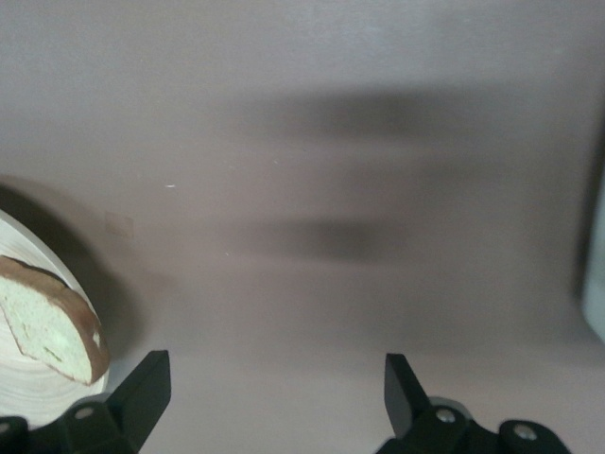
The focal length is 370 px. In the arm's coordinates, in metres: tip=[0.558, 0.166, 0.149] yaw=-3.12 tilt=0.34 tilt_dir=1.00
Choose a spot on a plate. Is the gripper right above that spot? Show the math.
Plate: at (36, 392)
Going straight down, the gripper lands at: (326, 228)
Offset right in the picture ≈ -0.341 m
Offset up in the picture ≈ -0.227 m
Picture right, in the arm's axes = (cos(yaw), sin(yaw)) = (cos(-3.12), sin(-3.12)) = (-1.000, -0.022)
Picture up, in the arm's axes = (-sin(yaw), cos(yaw)) = (0.022, -1.000)
Move = offset right × picture right + offset up × picture up = -0.341 × (-1.000, -0.022) + (-0.227) × (0.022, -1.000) = (0.336, 0.235) m
New position = tip + move = (0.558, 0.166) + (0.336, 0.235) = (0.894, 0.401) m
Distance to move = √(0.336² + 0.235²) = 0.410 m
Lined up (within 0.02 m)? 0.410 ≥ 0.02, so no
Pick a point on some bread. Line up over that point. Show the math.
Bread: at (55, 328)
Going straight down, the gripper lands at: (326, 228)
Offset right in the picture ≈ -0.245 m
Offset up in the picture ≈ -0.096 m
Picture right, in the arm's axes = (cos(yaw), sin(yaw)) = (cos(-3.12), sin(-3.12)) = (-1.000, -0.022)
Picture up, in the arm's axes = (-sin(yaw), cos(yaw)) = (0.022, -1.000)
Move = offset right × picture right + offset up × picture up = -0.245 × (-1.000, -0.022) + (-0.096) × (0.022, -1.000) = (0.243, 0.101) m
New position = tip + move = (0.558, 0.166) + (0.243, 0.101) = (0.801, 0.267) m
Distance to move = √(0.243² + 0.101²) = 0.263 m
Lined up before the move (within 0.02 m)? 0.263 ≥ 0.02, so no
